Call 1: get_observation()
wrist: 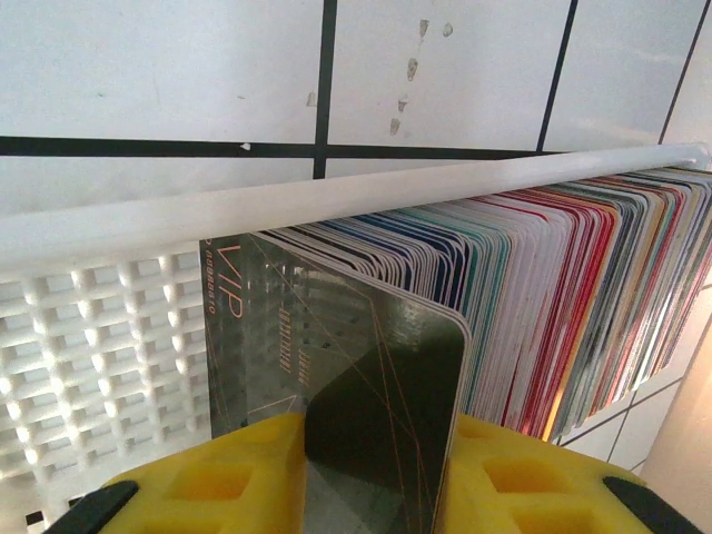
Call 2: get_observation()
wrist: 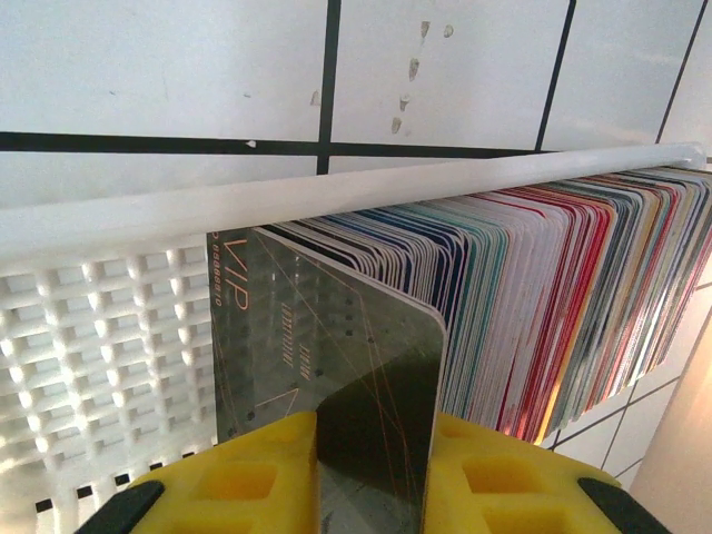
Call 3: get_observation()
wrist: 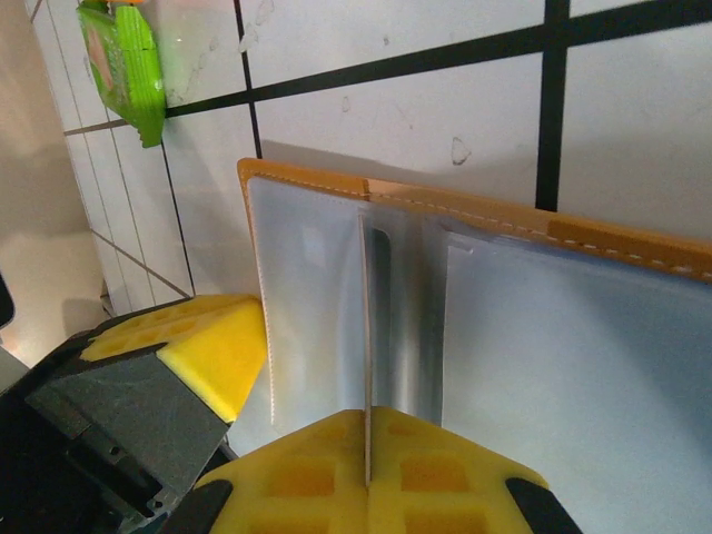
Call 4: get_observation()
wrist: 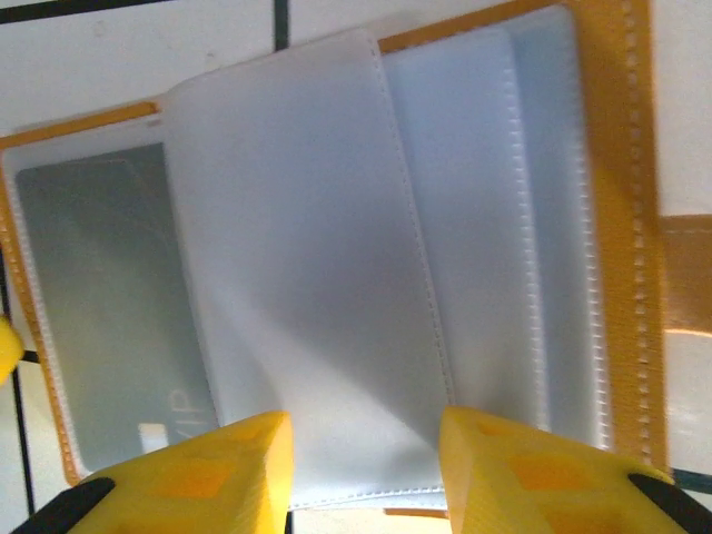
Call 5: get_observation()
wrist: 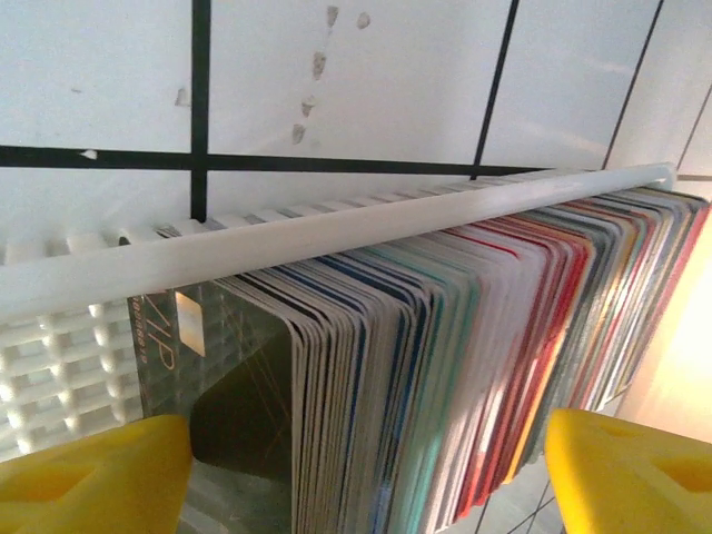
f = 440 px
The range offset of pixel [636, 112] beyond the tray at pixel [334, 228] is 14 cm.
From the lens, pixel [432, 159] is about 14 cm away.
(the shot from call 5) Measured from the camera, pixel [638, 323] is 16 cm away.
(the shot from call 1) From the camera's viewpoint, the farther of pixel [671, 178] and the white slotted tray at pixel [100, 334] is pixel [671, 178].
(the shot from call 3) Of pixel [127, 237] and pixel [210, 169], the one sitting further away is pixel [127, 237].
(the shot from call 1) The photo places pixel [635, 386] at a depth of 17 cm.
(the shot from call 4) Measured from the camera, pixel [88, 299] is 12 cm away.
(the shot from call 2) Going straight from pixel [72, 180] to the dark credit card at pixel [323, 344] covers 7 cm.
